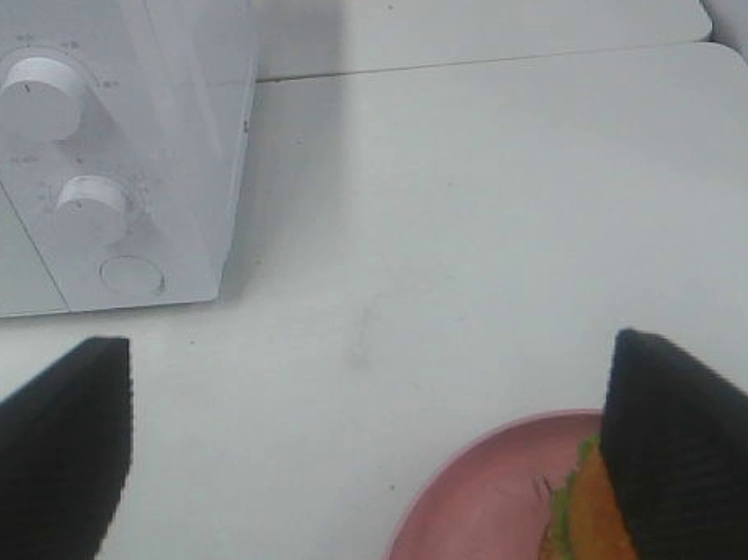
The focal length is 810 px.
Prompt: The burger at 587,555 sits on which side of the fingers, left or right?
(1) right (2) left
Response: 1

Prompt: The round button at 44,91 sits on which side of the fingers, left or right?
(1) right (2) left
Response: 2

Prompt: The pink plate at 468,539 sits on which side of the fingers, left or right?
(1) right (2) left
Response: 1

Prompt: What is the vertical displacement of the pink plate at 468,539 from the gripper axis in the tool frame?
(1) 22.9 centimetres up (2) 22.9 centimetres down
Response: 2

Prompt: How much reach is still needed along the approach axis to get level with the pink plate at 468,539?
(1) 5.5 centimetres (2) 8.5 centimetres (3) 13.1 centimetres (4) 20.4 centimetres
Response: 4

